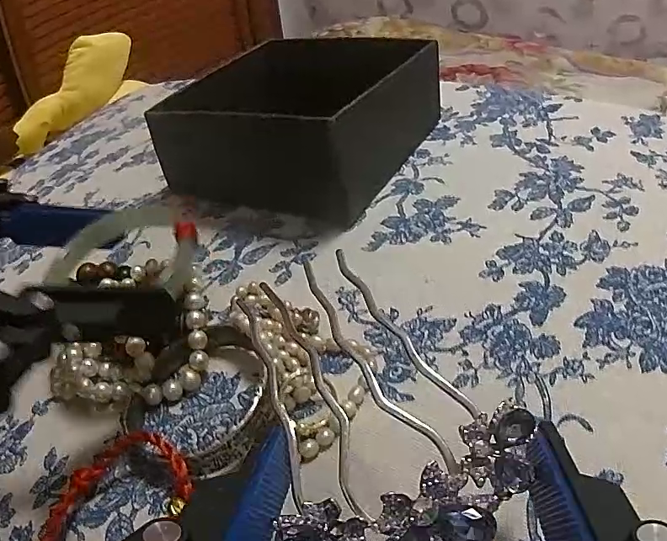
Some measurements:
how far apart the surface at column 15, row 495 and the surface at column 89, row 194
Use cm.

23.1 cm

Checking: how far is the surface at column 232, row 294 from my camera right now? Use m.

0.230 m

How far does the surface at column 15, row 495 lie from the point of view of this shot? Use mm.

164 mm

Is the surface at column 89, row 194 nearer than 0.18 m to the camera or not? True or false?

false

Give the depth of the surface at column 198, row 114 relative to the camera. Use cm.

25.1 cm

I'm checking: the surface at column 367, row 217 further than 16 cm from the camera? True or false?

true

